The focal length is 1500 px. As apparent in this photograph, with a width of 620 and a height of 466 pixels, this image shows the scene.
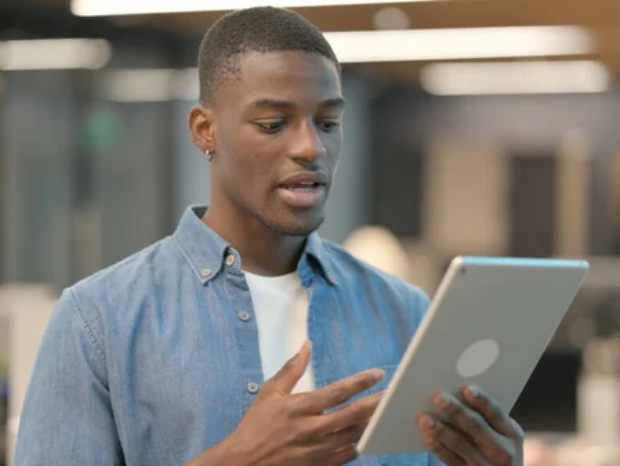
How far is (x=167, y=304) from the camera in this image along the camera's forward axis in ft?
5.96

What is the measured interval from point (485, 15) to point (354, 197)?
727cm

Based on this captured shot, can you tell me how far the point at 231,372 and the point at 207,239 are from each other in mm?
175

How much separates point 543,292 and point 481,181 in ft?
53.0

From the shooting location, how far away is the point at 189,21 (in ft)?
36.7

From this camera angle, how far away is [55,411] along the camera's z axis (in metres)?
1.74

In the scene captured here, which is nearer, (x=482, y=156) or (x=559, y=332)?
(x=559, y=332)

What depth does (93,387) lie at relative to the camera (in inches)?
68.8

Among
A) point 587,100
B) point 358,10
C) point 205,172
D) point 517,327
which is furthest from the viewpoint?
point 587,100

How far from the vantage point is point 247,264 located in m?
1.85

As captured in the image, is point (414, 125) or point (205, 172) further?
point (414, 125)

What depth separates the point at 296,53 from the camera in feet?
5.80

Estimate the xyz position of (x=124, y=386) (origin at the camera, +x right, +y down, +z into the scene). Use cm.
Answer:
(-21, 18, 175)

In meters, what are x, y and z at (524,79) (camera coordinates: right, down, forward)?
(2.15, -1.54, 15.03)

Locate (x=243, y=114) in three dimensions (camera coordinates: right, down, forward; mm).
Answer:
(-78, -139, 1761)

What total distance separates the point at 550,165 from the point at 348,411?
15.9 m

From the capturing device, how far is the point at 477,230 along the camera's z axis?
17.9 m

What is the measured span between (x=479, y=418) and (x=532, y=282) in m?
0.16

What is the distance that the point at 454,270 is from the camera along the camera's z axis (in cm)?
151

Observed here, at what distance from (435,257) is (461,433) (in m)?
12.7

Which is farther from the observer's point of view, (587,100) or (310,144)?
(587,100)

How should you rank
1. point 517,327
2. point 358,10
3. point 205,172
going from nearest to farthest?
point 517,327 < point 358,10 < point 205,172

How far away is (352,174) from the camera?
17416mm
